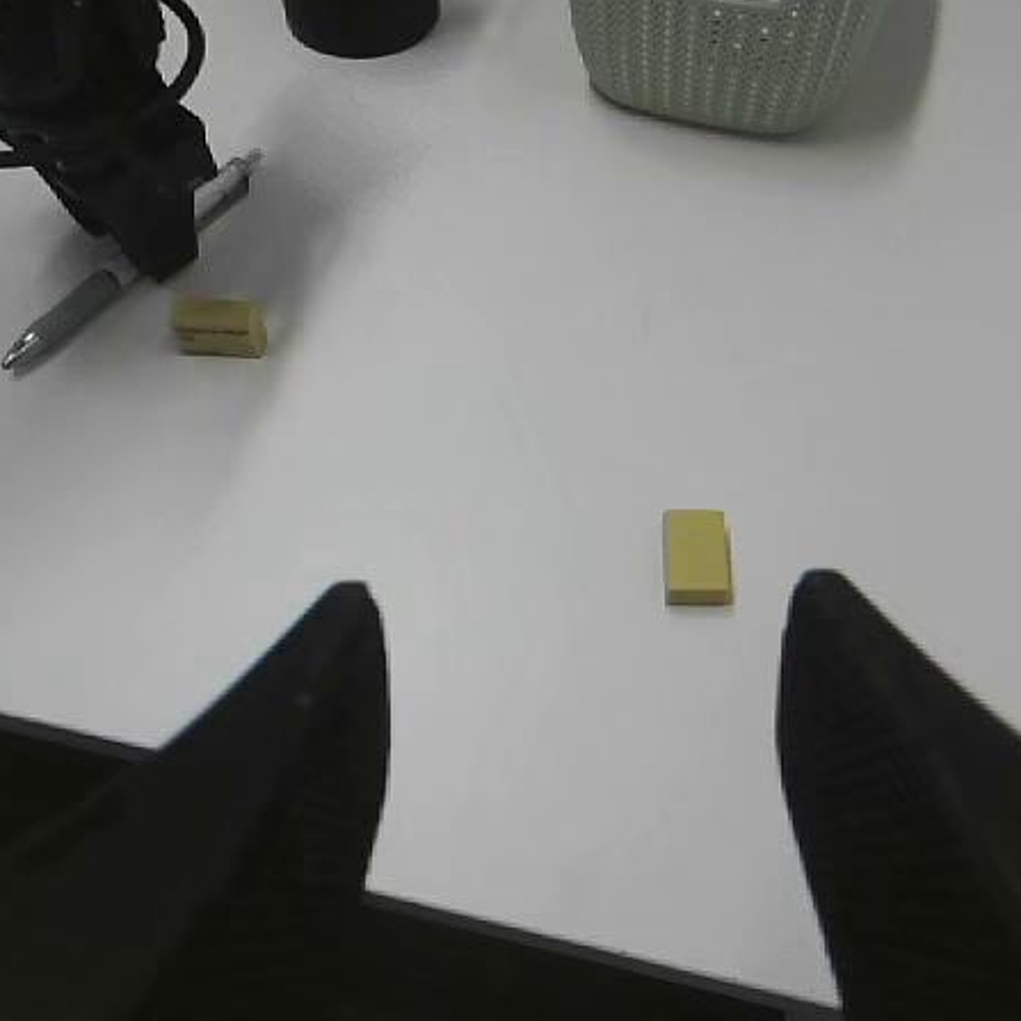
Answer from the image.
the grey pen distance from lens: 48.7cm.
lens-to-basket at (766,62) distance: 48.8cm.
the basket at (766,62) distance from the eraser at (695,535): 22.6cm.
